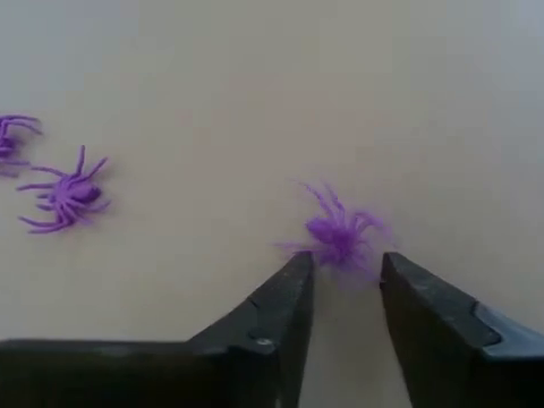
The range from the camera to the purple spider located at x=340, y=231 is 110 mm.
The range from the camera to the spot at x=455, y=120 is 113 mm.
The range from the camera to the spot at x=373, y=264 is 105 mm.
The range from the camera to the spot at x=228, y=105 is 131 mm.
The range from the camera to the spot at x=232, y=68 is 135 mm.
